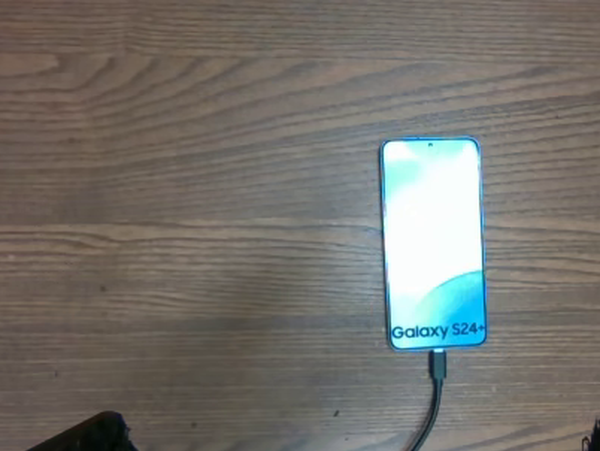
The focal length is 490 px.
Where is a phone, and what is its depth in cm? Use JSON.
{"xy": [432, 184], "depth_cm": 36.3}
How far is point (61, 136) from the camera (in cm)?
34.5
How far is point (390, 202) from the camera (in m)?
0.361
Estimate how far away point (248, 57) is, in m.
0.357
